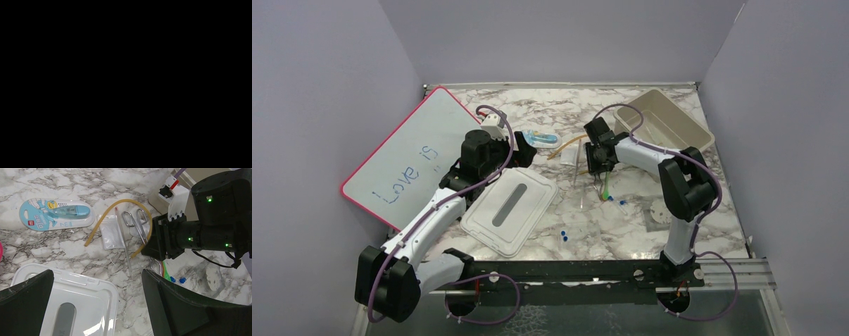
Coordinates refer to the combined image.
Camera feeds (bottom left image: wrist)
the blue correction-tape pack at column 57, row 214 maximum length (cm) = 16.9
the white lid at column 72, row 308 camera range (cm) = 29.3
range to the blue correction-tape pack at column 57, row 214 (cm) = 33.5
